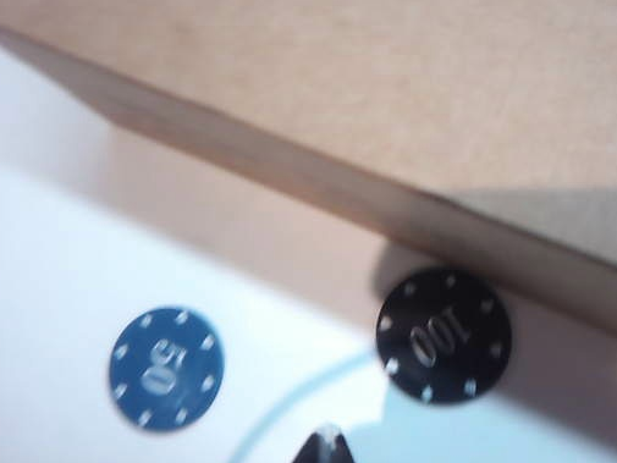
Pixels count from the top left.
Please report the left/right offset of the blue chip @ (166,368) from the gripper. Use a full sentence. Relative to the jaws, the side-to-side position of the blue chip @ (166,368) is 0.059 meters left.
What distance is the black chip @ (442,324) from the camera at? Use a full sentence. The black chip @ (442,324) lies at roughly 0.161 meters from the camera.
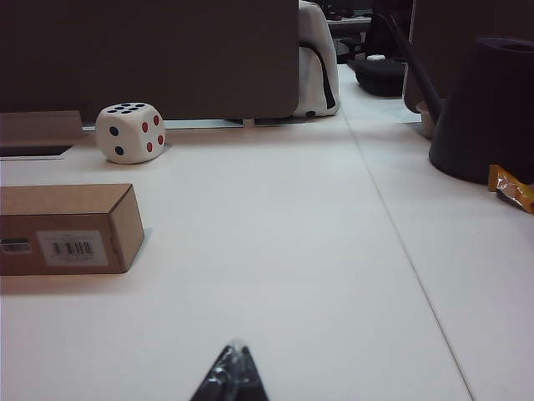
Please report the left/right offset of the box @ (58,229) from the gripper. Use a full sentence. Relative to the jaws, the side-to-side position of the box @ (58,229) is 0.192 meters left.
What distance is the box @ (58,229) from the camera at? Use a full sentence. The box @ (58,229) lies at roughly 0.351 meters from the camera.
